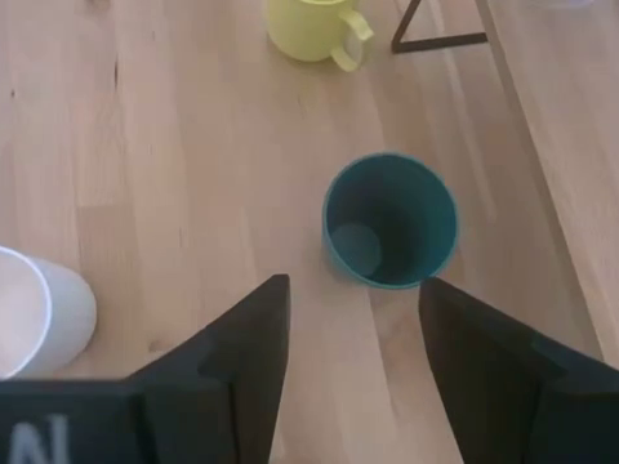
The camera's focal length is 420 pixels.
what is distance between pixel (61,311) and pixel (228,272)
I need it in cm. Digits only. 12.8
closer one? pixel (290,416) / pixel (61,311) pixel (61,311)
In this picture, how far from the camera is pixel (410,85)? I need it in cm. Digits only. 41.6
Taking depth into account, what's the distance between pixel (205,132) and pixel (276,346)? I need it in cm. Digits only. 33.4
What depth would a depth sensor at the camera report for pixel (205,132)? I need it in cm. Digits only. 38.4
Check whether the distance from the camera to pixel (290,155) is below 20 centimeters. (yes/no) No.
